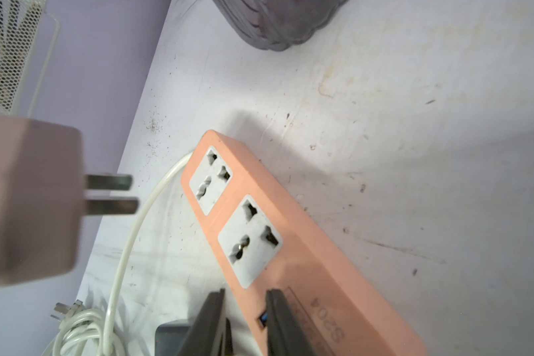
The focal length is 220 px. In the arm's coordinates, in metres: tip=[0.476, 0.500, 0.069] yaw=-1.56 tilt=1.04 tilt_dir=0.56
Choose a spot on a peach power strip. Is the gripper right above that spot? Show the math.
Peach power strip: pixel (274, 249)
Where the gripper would land: (262, 300)
Gap right in the picture ~ 0.009 m
Gap up in the picture ~ 0.021 m
Picture right, in the arm's axes = (cos(yaw), sin(yaw)) = (cos(-1.56), sin(-1.56)) = (0.011, -1.000)
Picture up, in the arm's axes = (-sin(yaw), cos(yaw)) = (1.000, 0.011)
Move = gap right * picture right + gap up * picture up = 0.009 * (0.011, -1.000) + 0.021 * (1.000, 0.011) = (0.021, -0.009) m
Target = tip + move = (0.476, 0.500) + (0.021, -0.009) = (0.497, 0.491) m
Distance to move = sqrt(0.021**2 + (-0.009)**2) = 0.023 m
Lined up (within 0.02 m)? 0.023 >= 0.02, so no
